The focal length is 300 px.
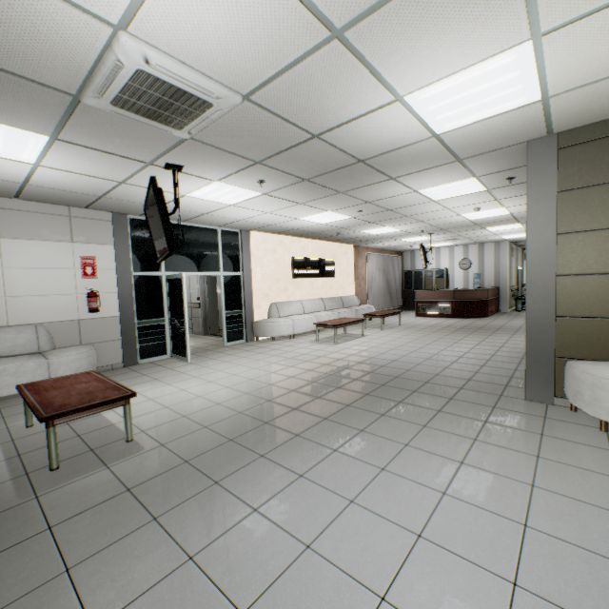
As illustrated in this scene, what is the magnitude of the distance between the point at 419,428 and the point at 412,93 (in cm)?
333

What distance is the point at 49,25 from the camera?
6.24 feet

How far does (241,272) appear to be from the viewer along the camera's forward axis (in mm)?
8906

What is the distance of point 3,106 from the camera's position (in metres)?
2.69

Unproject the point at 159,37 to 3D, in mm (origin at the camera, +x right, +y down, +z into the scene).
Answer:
(-965, -1775, 2025)

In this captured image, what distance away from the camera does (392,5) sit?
1854 mm

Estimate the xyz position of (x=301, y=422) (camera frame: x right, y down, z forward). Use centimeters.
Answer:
(-4, 139, 358)

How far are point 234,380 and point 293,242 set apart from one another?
6.28 meters

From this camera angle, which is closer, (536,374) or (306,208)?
(536,374)

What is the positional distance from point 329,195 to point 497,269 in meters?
12.1

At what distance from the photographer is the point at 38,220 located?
550 centimetres

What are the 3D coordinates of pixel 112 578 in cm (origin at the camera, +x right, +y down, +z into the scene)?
(-109, 155, 172)

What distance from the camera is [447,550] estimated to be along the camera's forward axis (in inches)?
71.5

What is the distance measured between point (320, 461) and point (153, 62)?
3.45 metres

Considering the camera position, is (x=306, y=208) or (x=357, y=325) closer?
(x=306, y=208)

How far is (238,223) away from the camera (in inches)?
311

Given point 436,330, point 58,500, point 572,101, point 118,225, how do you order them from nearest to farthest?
point 58,500 → point 572,101 → point 118,225 → point 436,330

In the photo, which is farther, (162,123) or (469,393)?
(469,393)

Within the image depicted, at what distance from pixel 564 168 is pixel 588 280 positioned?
4.39 feet

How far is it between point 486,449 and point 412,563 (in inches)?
62.3

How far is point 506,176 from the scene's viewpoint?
5.07 metres

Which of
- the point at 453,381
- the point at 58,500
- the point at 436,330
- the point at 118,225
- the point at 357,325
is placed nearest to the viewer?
the point at 58,500

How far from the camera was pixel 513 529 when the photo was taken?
1949mm
